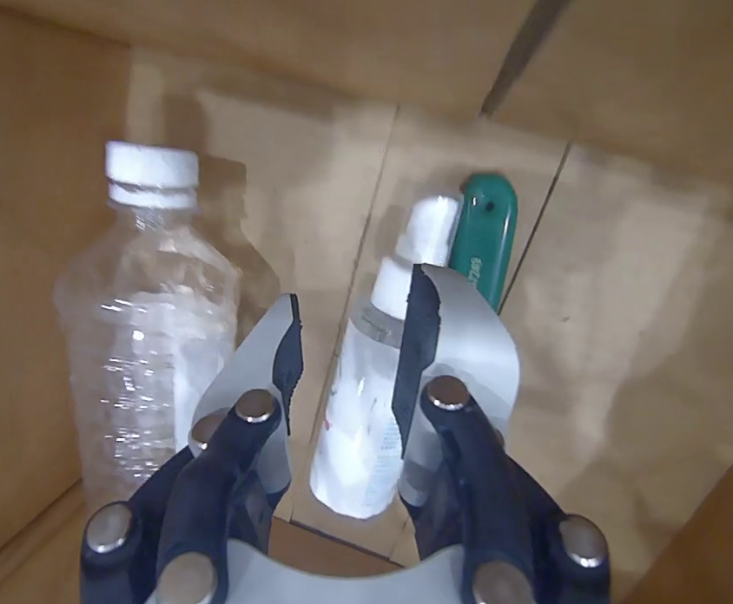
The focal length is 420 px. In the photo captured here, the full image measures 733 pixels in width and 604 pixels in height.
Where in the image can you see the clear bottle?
(139, 320)

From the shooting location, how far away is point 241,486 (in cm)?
7.3

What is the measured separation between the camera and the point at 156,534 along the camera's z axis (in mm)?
69

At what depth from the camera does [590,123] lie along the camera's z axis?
0.349 feet

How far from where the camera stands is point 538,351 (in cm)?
17.0

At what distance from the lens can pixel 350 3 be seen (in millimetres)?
62

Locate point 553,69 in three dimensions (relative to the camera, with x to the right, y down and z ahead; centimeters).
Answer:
(3.2, -4.0, 7.2)

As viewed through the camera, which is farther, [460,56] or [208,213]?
[208,213]

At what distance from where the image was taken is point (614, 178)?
5.71 inches

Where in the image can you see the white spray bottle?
[351, 425]

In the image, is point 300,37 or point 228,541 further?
point 300,37

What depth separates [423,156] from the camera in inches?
6.13

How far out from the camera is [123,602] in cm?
5.8

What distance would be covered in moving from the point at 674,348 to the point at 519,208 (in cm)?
8.1

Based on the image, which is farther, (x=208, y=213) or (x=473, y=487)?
(x=208, y=213)

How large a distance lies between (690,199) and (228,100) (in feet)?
0.57

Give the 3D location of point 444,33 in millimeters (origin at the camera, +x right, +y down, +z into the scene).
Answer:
(12, -43, 67)

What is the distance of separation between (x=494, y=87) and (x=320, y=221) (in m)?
0.09

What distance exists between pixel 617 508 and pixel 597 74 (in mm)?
191
